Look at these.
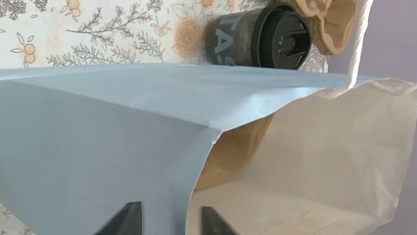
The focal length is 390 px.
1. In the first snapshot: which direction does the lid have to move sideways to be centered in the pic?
left
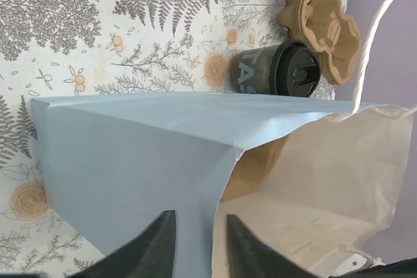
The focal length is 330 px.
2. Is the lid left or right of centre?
right
